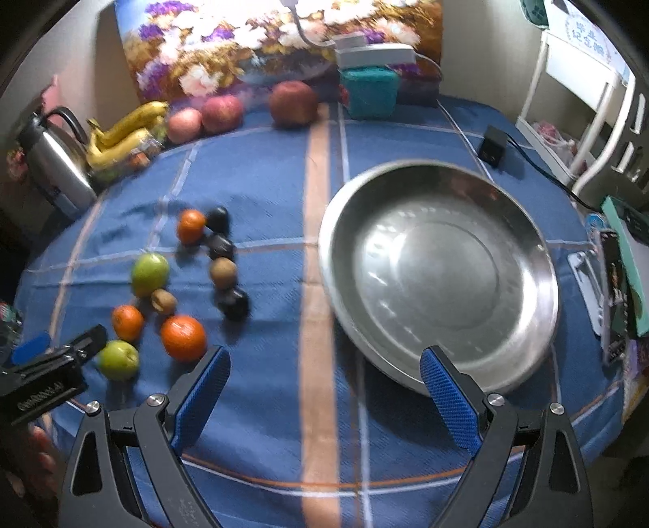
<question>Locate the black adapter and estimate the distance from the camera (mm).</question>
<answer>(492, 151), 262 millimeters</answer>
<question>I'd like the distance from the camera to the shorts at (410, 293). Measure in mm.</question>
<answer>can't see any shorts</answer>
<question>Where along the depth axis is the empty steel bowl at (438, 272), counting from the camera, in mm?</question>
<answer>213</answer>
